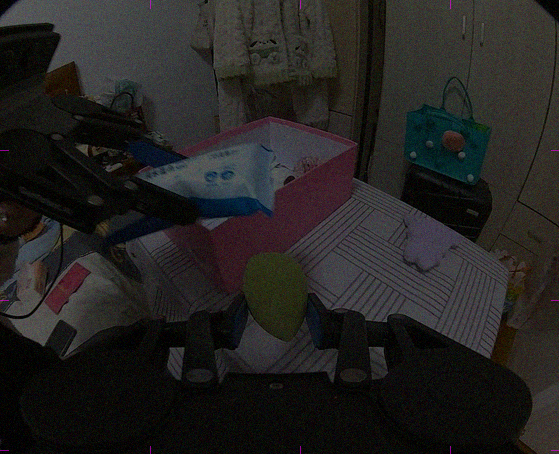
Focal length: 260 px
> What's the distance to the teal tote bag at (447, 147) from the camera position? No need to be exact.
Somewhere near 65 centimeters.
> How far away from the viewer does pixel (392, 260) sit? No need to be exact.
It's roughly 34 centimeters from the lens.
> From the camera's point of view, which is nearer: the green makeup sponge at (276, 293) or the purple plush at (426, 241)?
The green makeup sponge is nearer the lens.
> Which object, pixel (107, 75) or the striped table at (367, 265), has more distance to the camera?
It would be pixel (107, 75).
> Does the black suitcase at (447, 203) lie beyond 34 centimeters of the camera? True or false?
True
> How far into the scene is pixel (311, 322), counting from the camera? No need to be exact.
Around 13 centimeters.
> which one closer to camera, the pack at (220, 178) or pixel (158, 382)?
Pixel (158, 382) is nearer.
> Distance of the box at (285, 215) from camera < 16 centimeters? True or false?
False
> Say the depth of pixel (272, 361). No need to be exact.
It's roughly 25 centimeters from the lens.
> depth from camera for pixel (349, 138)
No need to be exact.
Roughly 121 centimeters.
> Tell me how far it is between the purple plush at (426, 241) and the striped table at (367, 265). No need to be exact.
Around 9 centimeters.
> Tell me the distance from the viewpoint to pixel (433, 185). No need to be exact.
75 centimeters, roughly.
